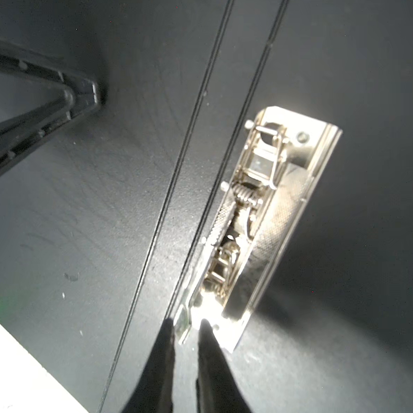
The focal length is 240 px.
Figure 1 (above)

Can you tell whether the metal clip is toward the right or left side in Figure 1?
right
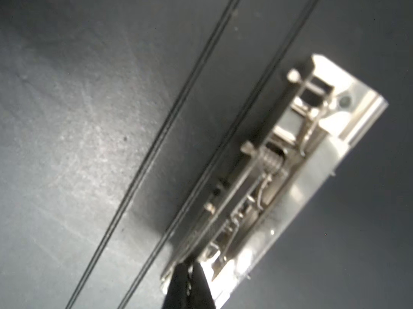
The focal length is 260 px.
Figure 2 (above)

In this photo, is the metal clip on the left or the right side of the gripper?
right
